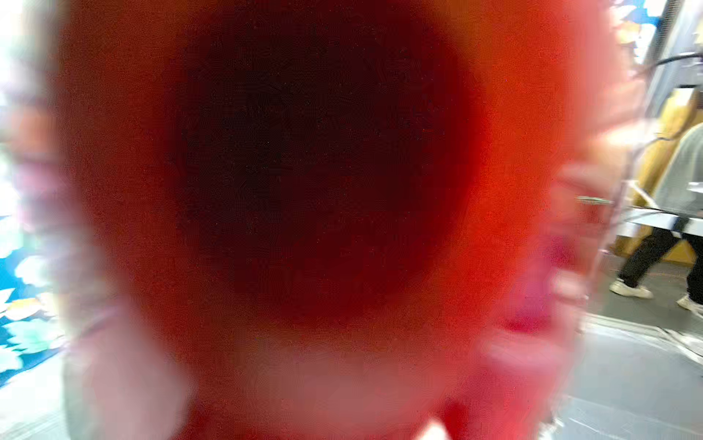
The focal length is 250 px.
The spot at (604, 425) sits 41 cm from the camera.
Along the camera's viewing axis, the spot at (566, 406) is 44 cm out.
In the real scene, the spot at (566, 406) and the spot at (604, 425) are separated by 5 cm, point to point.
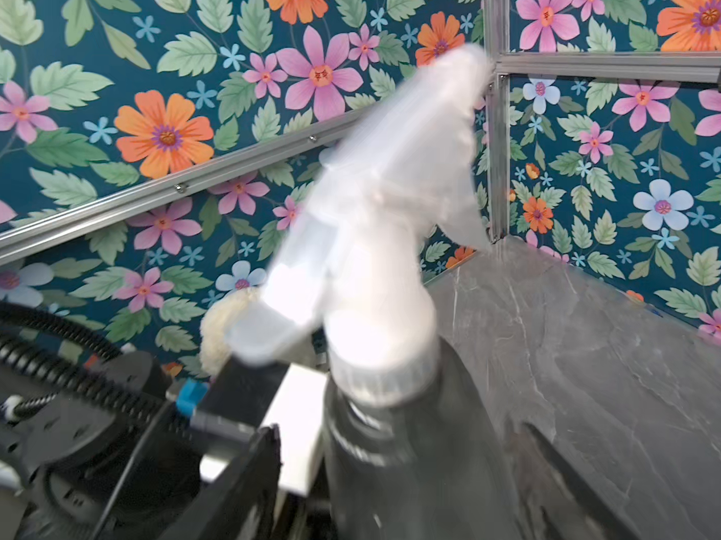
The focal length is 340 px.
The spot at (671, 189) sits 51 cm from the camera.
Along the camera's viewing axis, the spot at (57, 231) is 48 cm out.
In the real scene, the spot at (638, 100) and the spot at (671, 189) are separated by 14 cm, point to point.
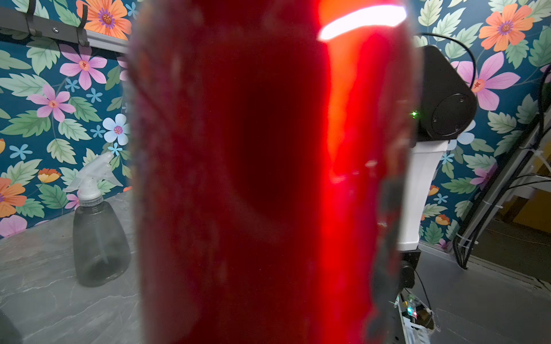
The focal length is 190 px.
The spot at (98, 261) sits 36 cm from the camera.
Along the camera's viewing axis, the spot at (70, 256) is 39 cm out.
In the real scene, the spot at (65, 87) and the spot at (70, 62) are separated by 5 cm, point to point.
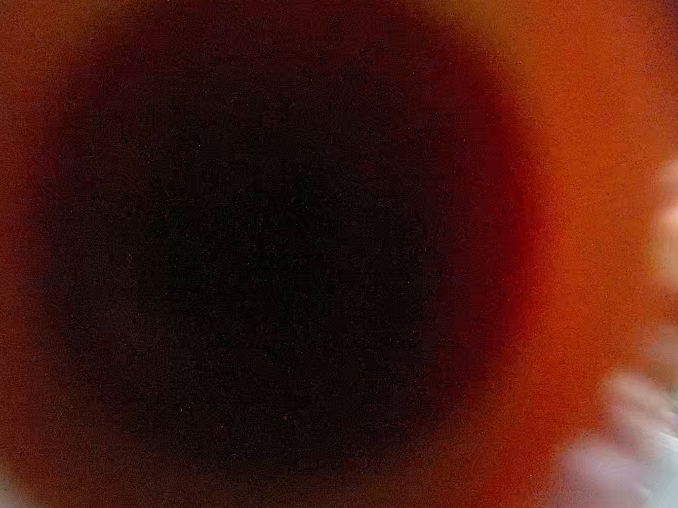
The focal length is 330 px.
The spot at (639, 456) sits 8 cm from the camera.
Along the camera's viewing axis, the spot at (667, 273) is 8 cm out.
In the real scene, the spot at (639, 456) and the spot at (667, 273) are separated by 4 cm, point to point.
